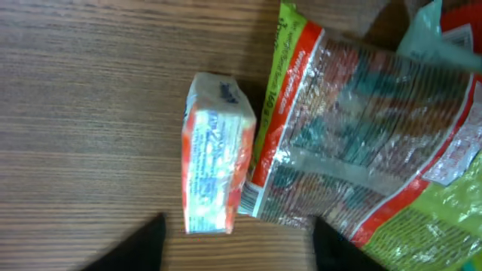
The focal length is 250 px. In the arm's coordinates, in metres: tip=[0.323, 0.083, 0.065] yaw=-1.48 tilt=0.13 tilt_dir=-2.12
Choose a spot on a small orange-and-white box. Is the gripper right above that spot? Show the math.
Small orange-and-white box: pixel (217, 172)
Spot straight below the gripper: (233, 185)
Offset right in the picture ~ -0.007 m
Offset up in the picture ~ 0.009 m
Picture right, in the arm's axes = (cos(yaw), sin(yaw)) = (cos(-1.48), sin(-1.48)) = (0.091, -0.996)
Picture up, in the arm's axes = (-sin(yaw), cos(yaw)) = (0.996, 0.091)
Move = offset right * picture right + offset up * picture up = -0.007 * (0.091, -0.996) + 0.009 * (0.996, 0.091) = (0.008, 0.008) m
Target = tip + move = (0.323, 0.083) + (0.008, 0.008) = (0.331, 0.091) m
Length of the move = sqrt(0.008**2 + 0.008**2) = 0.011 m
Lined up (within 0.02 m)? 0.011 < 0.02, so yes
